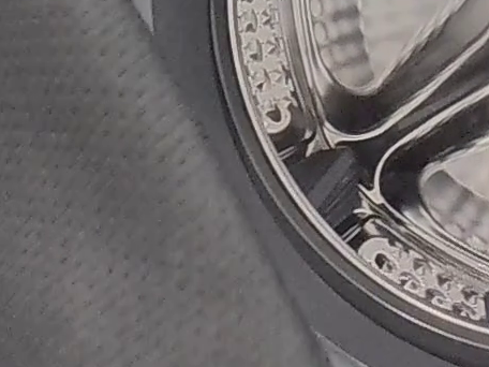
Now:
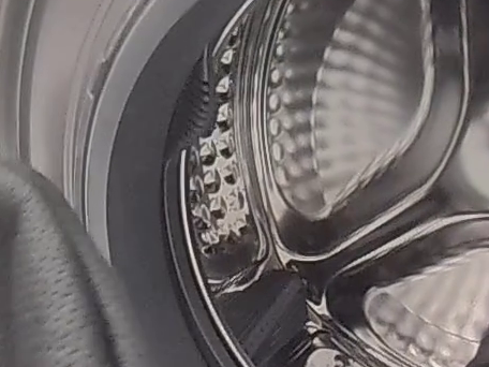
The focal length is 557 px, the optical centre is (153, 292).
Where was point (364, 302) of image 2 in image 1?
[419, 180]
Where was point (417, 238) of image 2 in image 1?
[476, 103]
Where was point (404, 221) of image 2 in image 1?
[461, 85]
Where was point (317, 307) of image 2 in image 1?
[370, 192]
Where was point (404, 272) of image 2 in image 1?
[463, 143]
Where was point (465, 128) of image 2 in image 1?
out of view
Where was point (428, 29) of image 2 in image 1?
out of view
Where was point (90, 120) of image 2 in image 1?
out of view
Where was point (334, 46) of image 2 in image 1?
out of view
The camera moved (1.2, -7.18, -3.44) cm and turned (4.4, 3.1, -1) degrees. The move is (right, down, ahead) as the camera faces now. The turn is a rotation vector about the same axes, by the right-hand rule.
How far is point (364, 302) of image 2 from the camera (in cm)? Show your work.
Same point in image 1: (419, 180)
Lens distortion: too large to triangulate
Estimated depth ≈ 54.0 cm
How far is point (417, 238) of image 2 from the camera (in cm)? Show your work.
Same point in image 1: (476, 103)
Lens distortion: too large to triangulate
Estimated depth ≈ 46.4 cm
